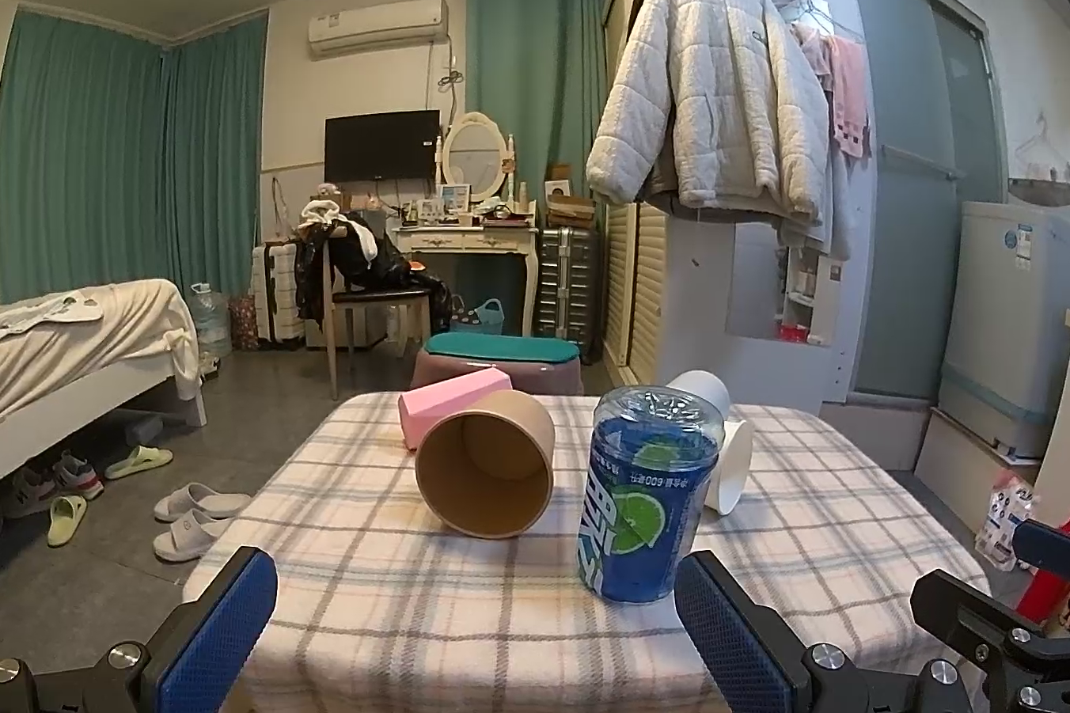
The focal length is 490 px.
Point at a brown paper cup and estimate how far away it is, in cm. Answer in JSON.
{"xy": [487, 463], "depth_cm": 37.1}
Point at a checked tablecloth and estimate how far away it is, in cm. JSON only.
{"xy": [492, 632], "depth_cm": 23.6}
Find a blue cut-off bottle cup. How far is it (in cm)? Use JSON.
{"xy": [642, 494], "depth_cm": 22.8}
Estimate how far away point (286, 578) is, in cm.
26.7
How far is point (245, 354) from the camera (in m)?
2.738
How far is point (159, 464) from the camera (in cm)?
140.0
